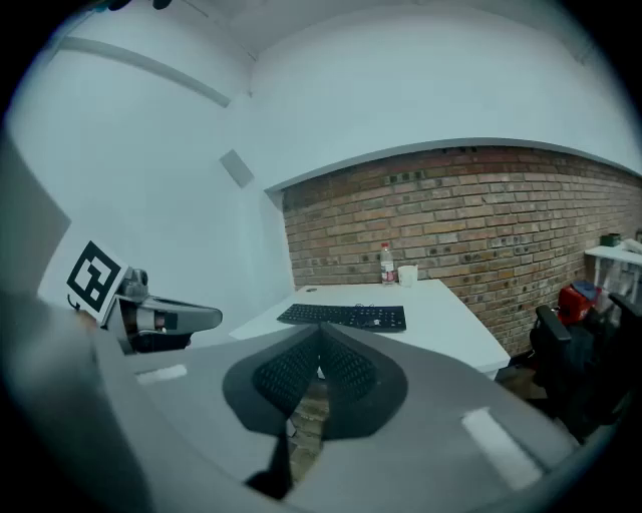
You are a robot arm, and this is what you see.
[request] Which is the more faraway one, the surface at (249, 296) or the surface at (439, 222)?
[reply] surface at (249, 296)
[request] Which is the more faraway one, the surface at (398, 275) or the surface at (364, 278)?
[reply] surface at (364, 278)
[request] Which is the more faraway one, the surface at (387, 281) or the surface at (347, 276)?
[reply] surface at (347, 276)
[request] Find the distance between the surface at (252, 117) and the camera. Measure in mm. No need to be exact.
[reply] 797
